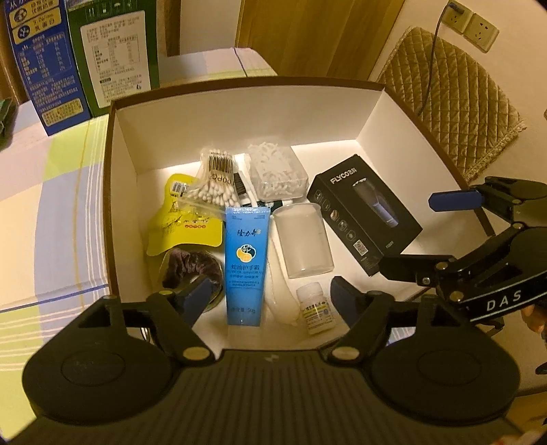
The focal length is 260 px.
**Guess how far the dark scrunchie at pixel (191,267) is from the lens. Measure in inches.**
8.4 in.

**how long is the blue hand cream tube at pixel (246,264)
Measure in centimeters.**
Best guess, 11.8 cm.

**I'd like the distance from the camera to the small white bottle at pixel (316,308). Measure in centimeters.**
Somewhere near 22.7 cm.

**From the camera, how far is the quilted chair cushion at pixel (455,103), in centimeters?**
The camera is 46.6 cm from the quilted chair cushion at pixel (455,103).

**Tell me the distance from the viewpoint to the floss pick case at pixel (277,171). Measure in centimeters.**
I'd say 28.0 cm.

